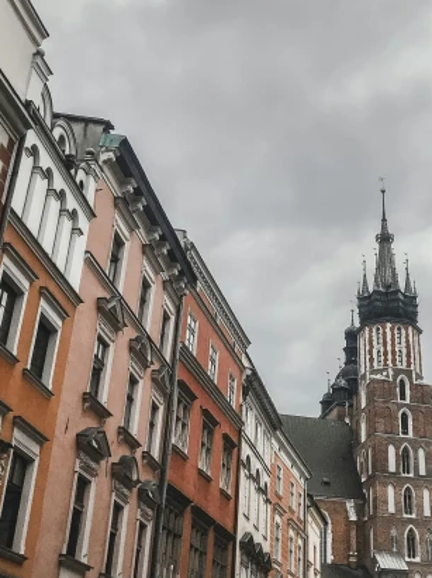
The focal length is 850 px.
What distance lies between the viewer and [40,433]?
16696mm

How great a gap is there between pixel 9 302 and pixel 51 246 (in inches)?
71.4

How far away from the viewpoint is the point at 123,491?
21.0 metres

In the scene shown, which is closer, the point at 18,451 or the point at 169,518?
the point at 18,451

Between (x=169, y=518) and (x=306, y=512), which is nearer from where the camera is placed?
(x=169, y=518)

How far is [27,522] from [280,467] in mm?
27560

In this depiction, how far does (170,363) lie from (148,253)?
3516mm

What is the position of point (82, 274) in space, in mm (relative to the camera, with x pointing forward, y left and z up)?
(19230, 2975, 351)

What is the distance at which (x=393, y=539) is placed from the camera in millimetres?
81068

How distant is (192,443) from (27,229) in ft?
40.7

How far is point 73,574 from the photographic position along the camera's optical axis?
18.1m

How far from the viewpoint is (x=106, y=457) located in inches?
787

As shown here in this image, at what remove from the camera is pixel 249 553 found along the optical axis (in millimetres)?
33107

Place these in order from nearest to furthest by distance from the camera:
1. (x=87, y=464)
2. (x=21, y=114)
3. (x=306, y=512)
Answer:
(x=21, y=114), (x=87, y=464), (x=306, y=512)

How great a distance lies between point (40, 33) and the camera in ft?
55.2

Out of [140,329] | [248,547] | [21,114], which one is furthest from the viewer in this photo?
[248,547]

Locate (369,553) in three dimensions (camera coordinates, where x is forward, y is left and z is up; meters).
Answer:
(81.85, -14.47, -24.63)

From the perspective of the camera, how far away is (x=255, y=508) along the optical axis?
35.7 meters

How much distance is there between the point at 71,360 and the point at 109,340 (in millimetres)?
2387

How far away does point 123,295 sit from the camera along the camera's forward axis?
21758 mm

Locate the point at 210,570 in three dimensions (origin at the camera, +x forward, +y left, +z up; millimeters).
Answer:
(28189, 144, -8894)

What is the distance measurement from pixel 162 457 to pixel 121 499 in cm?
306

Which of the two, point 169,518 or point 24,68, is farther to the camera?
point 169,518
